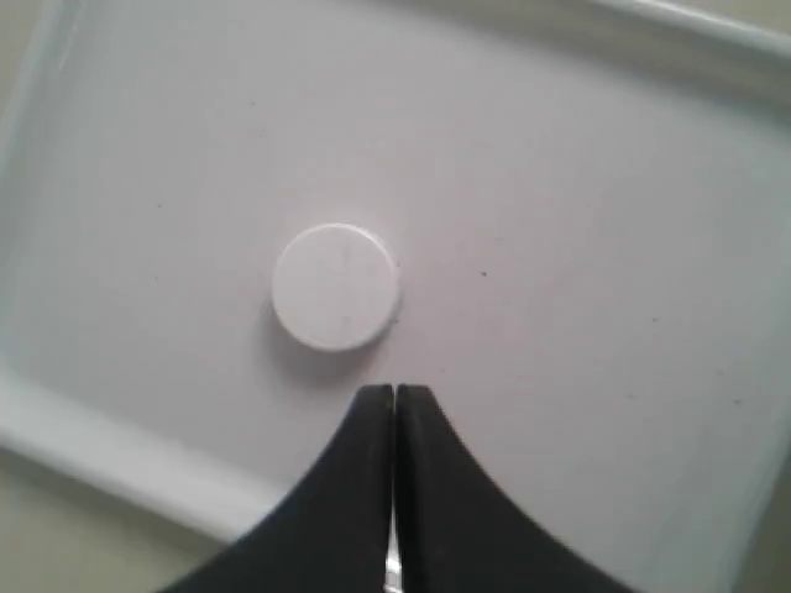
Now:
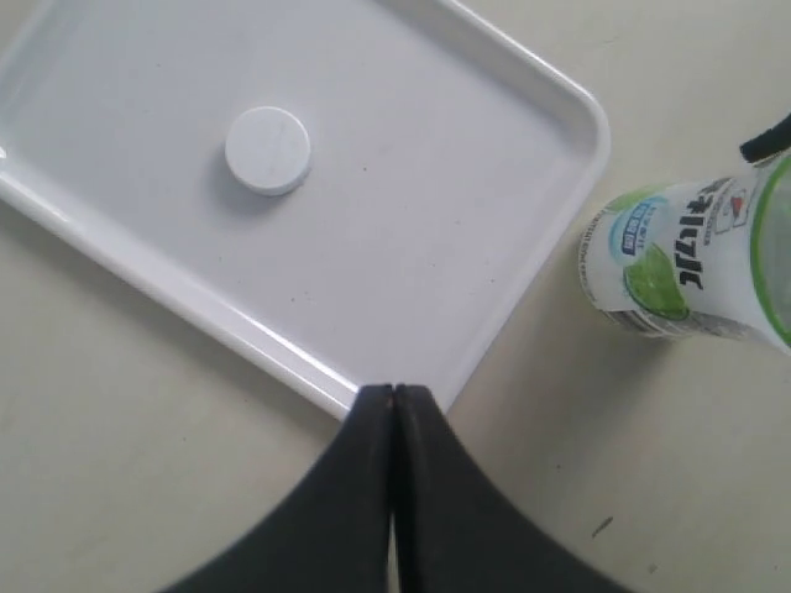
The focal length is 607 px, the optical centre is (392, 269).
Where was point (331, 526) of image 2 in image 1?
on the gripper
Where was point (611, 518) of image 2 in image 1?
out of view
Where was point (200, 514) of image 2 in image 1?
out of view
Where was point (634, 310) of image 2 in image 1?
out of view
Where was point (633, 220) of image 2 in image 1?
out of view
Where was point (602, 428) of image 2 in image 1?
out of view
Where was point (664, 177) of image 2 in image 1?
out of view
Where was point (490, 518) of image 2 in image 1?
on the gripper
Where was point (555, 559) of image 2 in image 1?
on the gripper
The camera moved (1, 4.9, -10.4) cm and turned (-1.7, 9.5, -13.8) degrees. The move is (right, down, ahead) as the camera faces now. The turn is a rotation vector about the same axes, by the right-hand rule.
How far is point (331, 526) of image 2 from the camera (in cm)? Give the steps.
Match in image 1: it moves with the camera, so can't triangulate
Depth ≈ 7.0 cm
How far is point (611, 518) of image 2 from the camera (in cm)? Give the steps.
Match in image 1: out of view, so can't triangulate
Depth ≈ 30.1 cm
